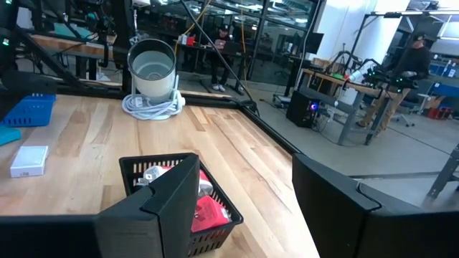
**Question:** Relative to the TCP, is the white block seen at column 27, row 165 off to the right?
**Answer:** no

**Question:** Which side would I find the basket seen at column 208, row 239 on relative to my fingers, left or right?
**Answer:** My answer: left.

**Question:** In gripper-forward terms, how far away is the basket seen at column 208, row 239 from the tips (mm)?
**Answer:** About 99 mm, forward only.

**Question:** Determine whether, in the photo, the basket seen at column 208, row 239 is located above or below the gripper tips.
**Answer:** In the photo, the basket seen at column 208, row 239 is below the gripper tips.

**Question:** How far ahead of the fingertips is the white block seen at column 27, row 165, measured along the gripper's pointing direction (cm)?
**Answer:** The white block seen at column 27, row 165: 18.7 cm.

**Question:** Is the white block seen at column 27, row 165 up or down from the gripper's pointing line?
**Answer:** Move down.

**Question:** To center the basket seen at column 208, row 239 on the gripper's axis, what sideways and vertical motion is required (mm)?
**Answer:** It's 33 mm left and 147 mm down in the gripper's frame.

